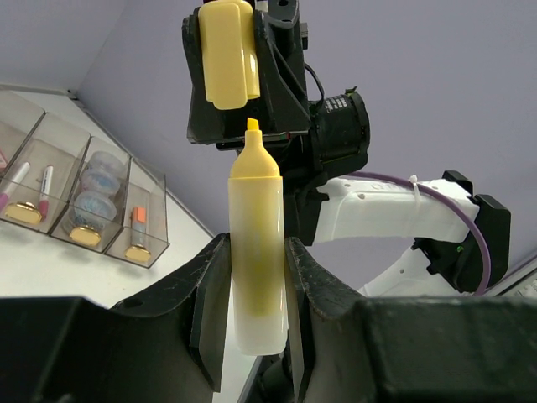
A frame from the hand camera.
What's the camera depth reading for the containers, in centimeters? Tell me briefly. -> Looks like 48.9 centimetres.
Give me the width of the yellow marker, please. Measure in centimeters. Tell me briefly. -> Close to 2.3 centimetres.
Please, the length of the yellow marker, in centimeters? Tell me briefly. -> Best guess, 10.4 centimetres.
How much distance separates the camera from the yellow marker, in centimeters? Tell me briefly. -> Estimated at 13.9 centimetres.
